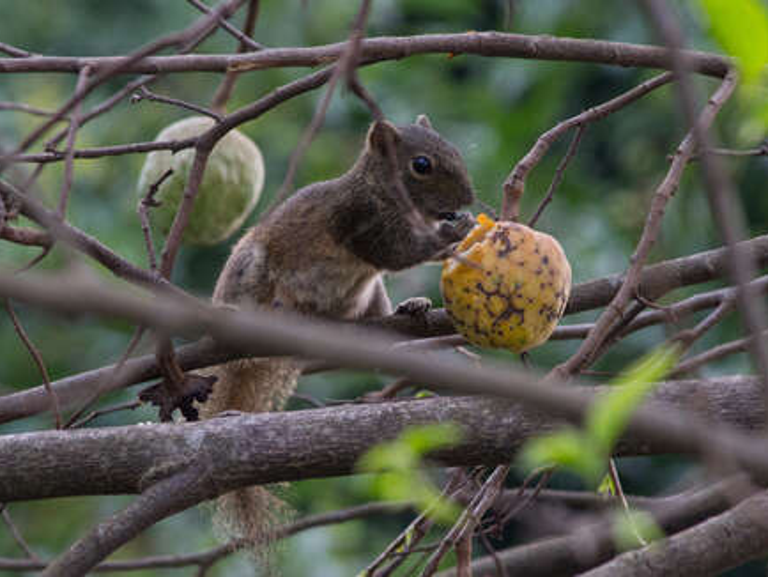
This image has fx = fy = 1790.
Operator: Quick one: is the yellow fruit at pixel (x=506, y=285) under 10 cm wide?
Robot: Yes.
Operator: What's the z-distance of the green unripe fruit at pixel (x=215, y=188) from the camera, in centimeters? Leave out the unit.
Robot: 110
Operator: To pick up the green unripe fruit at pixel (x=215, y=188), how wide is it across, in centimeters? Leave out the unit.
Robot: 8
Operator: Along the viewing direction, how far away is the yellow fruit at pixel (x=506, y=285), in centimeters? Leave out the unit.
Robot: 87
